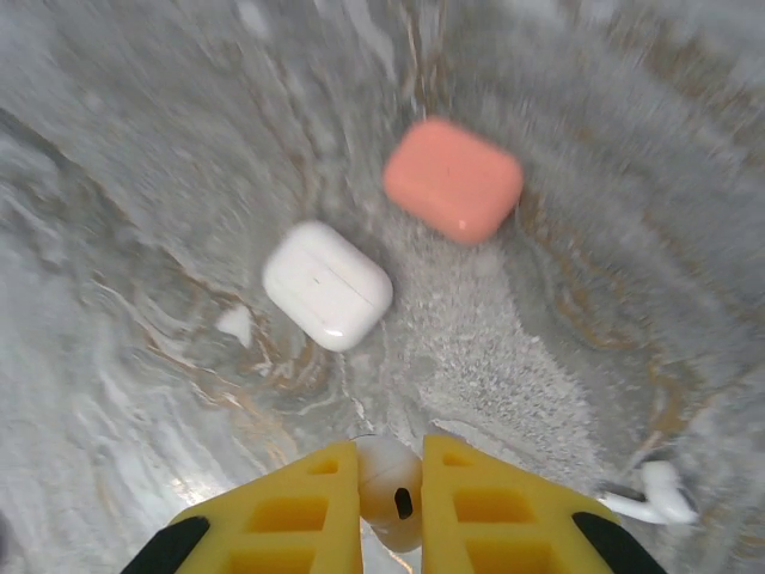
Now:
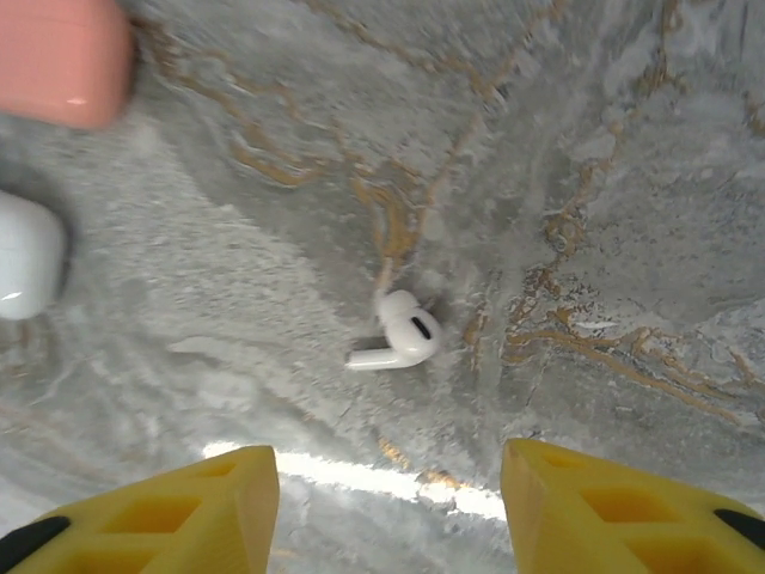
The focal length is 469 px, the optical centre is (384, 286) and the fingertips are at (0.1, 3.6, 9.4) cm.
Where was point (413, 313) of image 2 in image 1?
[679, 485]
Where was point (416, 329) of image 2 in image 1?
[684, 500]
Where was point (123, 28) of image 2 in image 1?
[521, 192]
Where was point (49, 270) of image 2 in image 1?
[370, 323]
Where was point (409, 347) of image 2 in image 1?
[672, 510]
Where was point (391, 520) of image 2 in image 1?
out of view
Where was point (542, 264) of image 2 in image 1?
out of view
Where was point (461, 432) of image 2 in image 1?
out of view
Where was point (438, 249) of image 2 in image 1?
[701, 441]
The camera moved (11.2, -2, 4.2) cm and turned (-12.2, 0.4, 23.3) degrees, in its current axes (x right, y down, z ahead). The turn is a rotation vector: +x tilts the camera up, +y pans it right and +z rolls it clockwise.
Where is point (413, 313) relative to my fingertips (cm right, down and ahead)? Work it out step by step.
In image 1: (679, 485)
Lens distortion: small
Without the rotation = (679, 485) rotated by (12.2, -0.4, -23.3) degrees = (696, 254)
Parallax in x = 696 - 413 = 283 px
Pixels from centre = 696 - 384 = 312 px
Depth = (focal length × move right - pixels from centre × move ahead) / parallax = (469 × 11.2 - 312 × 4.2) / 283 = (5252.8 - 1310.4) / 283 = 3942.4 / 283 = 13.9 cm
Right of the camera = (x - centre x) × depth / focal length = (413 - 384) × 13.9 / 469 = 0.9 cm
Down from the camera = (y - centre y) × depth / focal length = (313 - 286) × 13.9 / 469 = 0.8 cm
Offset = (right, down, depth) - fingertips = (0.9, 0.8, 13.9) - (0.1, 3.6, 9.4) = (0.8, -2.8, 4.5) cm
Between the fingers? no
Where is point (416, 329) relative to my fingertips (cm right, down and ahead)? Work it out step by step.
In image 1: (684, 500)
Lens distortion: small
Without the rotation = (684, 500) rotated by (12.2, -0.4, -23.3) degrees = (705, 265)
Parallax in x = 705 - 416 = 289 px
Pixels from centre = 705 - 384 = 321 px
Depth = (focal length × move right - pixels from centre × move ahead) / parallax = (469 × 11.2 - 321 × 4.2) / 289 = (5252.8 - 1348.2) / 289 = 3904.6 / 289 = 13.5 cm
Right of the camera = (x - centre x) × depth / focal length = (416 - 384) × 13.5 / 469 = 0.9 cm
Down from the camera = (y - centre y) × depth / focal length = (329 - 286) × 13.5 / 469 = 1.2 cm
Offset = (right, down, depth) - fingertips = (0.9, 1.2, 13.5) - (0.1, 3.6, 9.4) = (0.8, -2.4, 4.1) cm
Between the fingers? no
